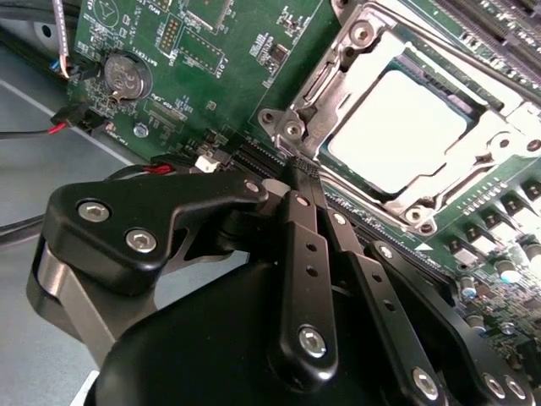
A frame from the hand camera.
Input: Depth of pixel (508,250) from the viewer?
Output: Approx. 16.1cm
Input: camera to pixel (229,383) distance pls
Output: Approx. 5.7cm
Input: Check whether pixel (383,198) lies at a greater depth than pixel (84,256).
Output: Yes
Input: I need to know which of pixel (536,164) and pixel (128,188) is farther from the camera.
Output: Pixel (536,164)
